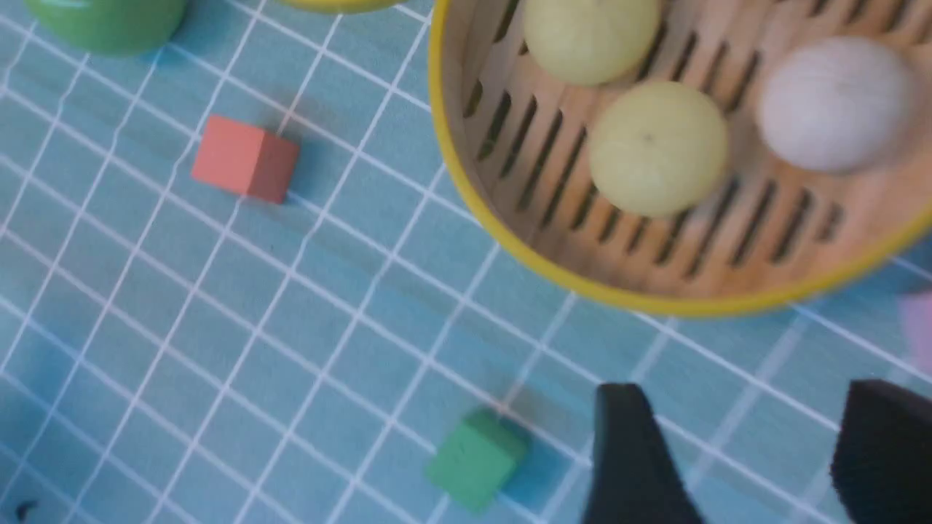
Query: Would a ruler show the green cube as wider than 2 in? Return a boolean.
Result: False
